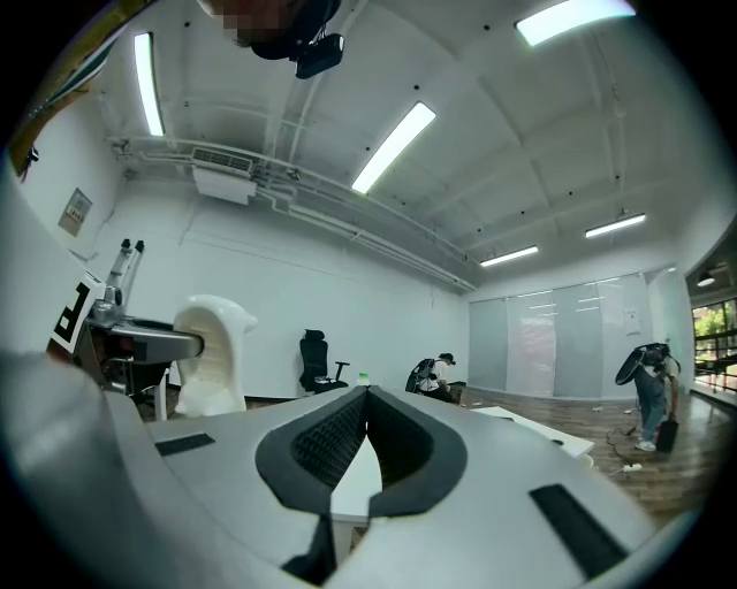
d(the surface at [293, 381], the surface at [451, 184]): 4.1 meters.
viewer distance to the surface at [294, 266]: 2.6 meters.
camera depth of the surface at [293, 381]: 2.3 meters.
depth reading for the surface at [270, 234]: 2.4 meters.
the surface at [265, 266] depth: 2.3 meters.
